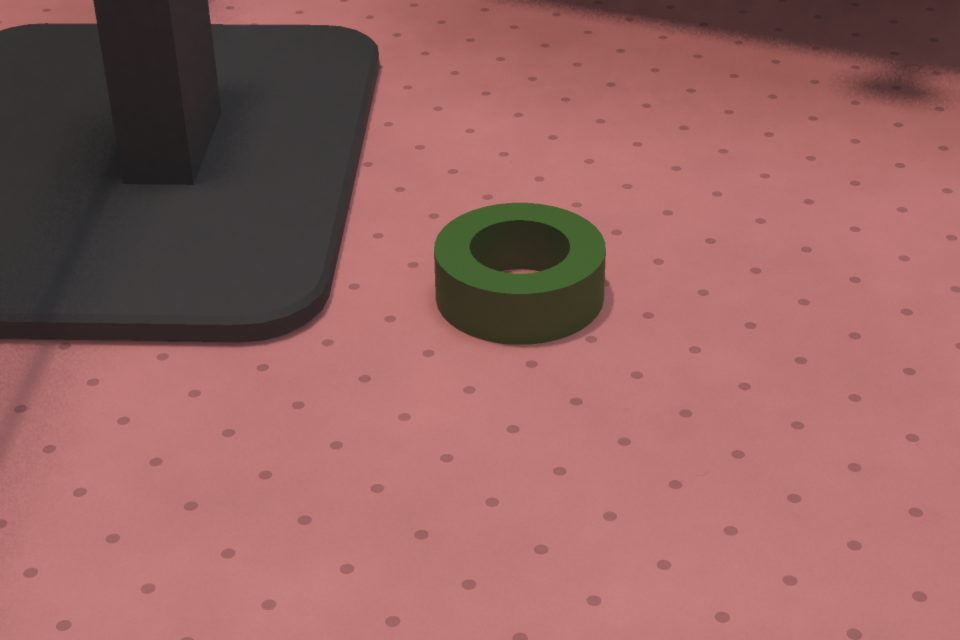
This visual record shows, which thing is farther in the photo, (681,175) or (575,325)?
(681,175)

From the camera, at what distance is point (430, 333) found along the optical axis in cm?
49.6

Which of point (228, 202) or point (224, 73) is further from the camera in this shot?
point (224, 73)

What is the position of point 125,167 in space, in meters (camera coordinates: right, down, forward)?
(-0.124, -0.053, 0.552)

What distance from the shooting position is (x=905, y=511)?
0.425m

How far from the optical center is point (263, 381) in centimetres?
47.6

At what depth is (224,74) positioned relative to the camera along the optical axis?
2.057 ft

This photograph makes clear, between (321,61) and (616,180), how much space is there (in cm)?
14.0

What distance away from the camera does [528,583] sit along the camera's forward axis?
1.325 feet

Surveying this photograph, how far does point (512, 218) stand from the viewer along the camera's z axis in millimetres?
516

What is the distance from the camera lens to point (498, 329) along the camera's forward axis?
48.8cm

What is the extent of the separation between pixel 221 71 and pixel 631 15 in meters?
0.184

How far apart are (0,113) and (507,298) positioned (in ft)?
0.779

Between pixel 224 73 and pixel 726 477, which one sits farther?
pixel 224 73

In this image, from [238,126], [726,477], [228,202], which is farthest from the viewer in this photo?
[238,126]

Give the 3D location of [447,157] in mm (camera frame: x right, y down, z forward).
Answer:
(-12, -61, 589)

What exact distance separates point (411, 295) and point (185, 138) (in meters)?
0.101

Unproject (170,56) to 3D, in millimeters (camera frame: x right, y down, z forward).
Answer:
(-103, -88, 527)

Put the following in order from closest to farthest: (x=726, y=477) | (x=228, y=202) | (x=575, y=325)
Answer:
(x=726, y=477), (x=575, y=325), (x=228, y=202)

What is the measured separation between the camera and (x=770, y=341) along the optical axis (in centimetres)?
49.0

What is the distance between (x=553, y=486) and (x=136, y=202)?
197 mm

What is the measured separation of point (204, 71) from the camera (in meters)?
0.570

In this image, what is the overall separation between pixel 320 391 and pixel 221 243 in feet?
0.258
